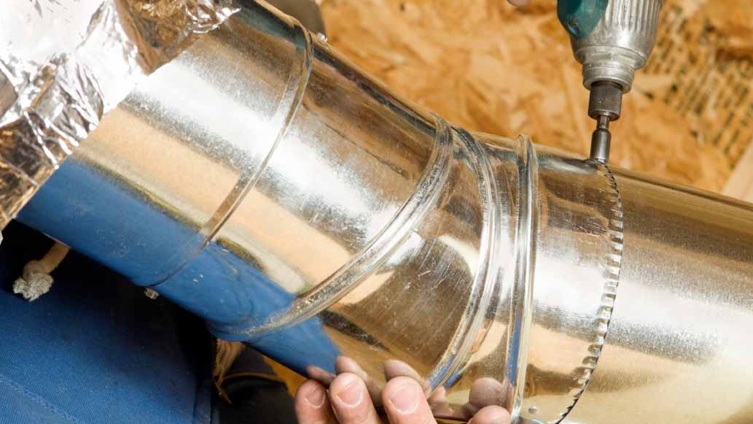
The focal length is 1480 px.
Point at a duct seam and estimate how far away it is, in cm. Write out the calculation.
Location: (257, 171)
Endpoints: (157, 285), (314, 44)
Size in the image = √((314 − 157)² + (285 − 44)²) = 288 px
Physical size ≈ 14.1 cm
Depth = focal length × physical size ÷ size in the image = 1480 × 14.1 ÷ 288 = 72.5 cm
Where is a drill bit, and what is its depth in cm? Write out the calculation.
Location: (603, 117)
Endpoints: (599, 161), (607, 82)
Size in the image = √((607 − 599)² + (161 − 82)²) = 79 px
Physical size ≈ 4.8 cm
Depth = focal length × physical size ÷ size in the image = 1480 × 4.8 ÷ 79 = 89.9 cm
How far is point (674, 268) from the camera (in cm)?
79.3
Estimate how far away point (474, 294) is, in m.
0.765
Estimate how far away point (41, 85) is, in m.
0.652
